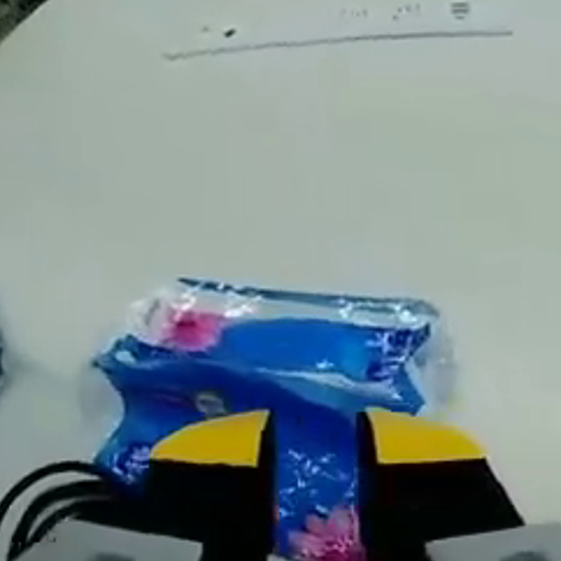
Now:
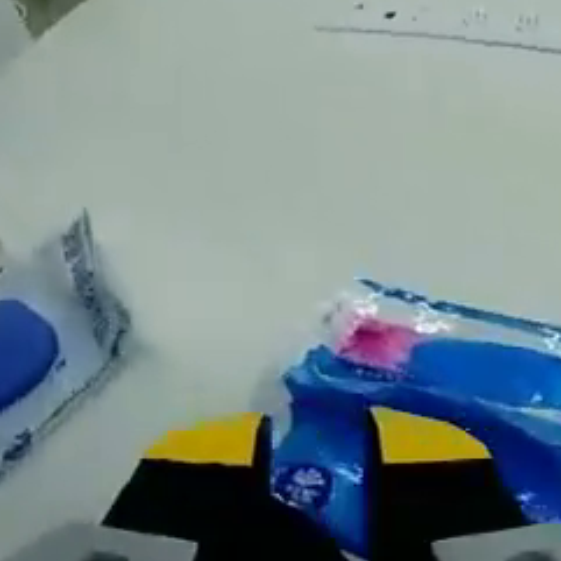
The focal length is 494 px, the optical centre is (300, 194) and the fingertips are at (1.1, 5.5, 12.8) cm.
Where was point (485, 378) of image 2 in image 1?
[280, 351]
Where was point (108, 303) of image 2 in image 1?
out of view
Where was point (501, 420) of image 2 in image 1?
[277, 385]
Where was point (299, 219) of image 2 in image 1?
[149, 233]
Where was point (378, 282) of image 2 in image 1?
[194, 278]
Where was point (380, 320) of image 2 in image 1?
[195, 311]
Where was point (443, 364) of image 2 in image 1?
[245, 343]
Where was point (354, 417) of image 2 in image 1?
[169, 398]
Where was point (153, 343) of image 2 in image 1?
[28, 356]
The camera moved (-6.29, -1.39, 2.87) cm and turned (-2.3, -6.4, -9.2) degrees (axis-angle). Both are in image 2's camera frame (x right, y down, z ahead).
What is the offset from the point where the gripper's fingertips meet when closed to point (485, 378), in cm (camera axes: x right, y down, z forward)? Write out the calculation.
Match in image 1: (280, 351)
Lens distortion: too large to triangulate
Depth: about 15.4 cm
Right of the camera: about 6.4 cm
Down from the camera: about 6.4 cm
From the fingertips = (right, down, depth) - fingertips = (6.4, 6.4, 15.4) - (1.1, 5.5, 12.8) = (5.3, 0.9, 2.6) cm
Between the fingers? no
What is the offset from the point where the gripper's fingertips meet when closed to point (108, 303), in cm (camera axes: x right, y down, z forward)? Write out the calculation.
Match in image 1: out of view, so can't triangulate
Depth: about 23.2 cm
Right of the camera: about -9.7 cm
Down from the camera: about 5.5 cm
From the fingertips = (right, down, depth) - fingertips = (-9.7, 5.5, 23.2) - (1.1, 5.5, 12.8) = (-10.8, 0.0, 10.4) cm
Between the fingers? no
